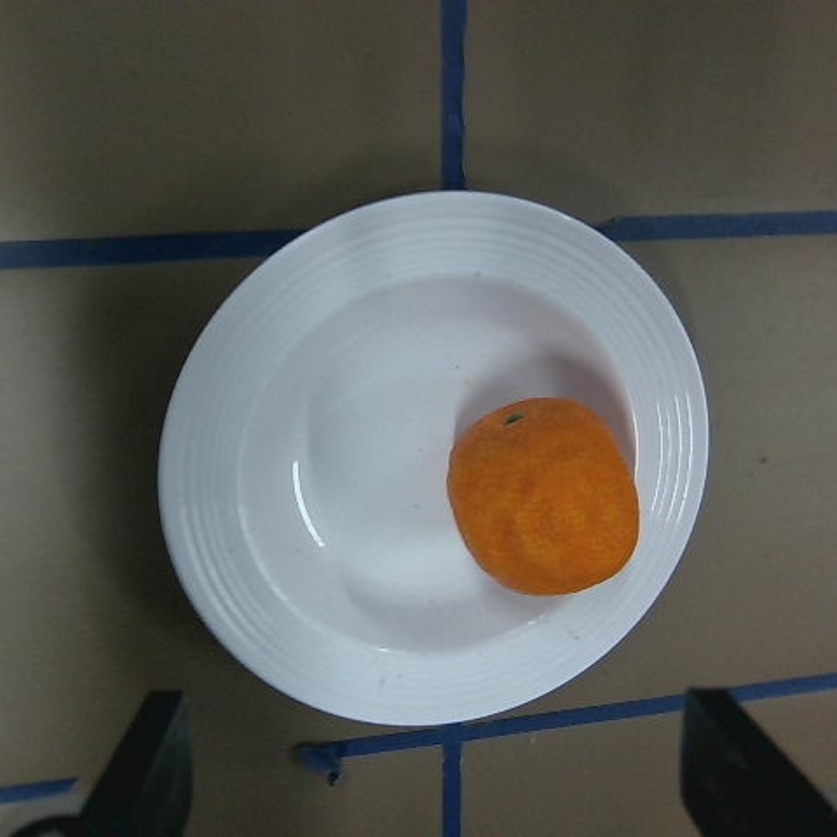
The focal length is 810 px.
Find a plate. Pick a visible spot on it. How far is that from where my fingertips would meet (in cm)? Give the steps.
Where the fingertips would meet: pixel (428, 710), depth ≈ 16.0 cm
Plate: pixel (325, 504), depth ≈ 35.8 cm
Ahead = object depth - fingertip depth = 35.8 - 16.0 = 19.8 cm
Right of the fingertips ≈ -3.1 cm
Down from the fingertips ≈ -1.9 cm
Distance = √(ahead² + right² + down²) = √(19.8² + (-3.1)² + (-1.9)²) = 20.1 cm
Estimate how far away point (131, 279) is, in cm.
32.8
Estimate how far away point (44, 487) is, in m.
0.34
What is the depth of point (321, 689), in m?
0.36
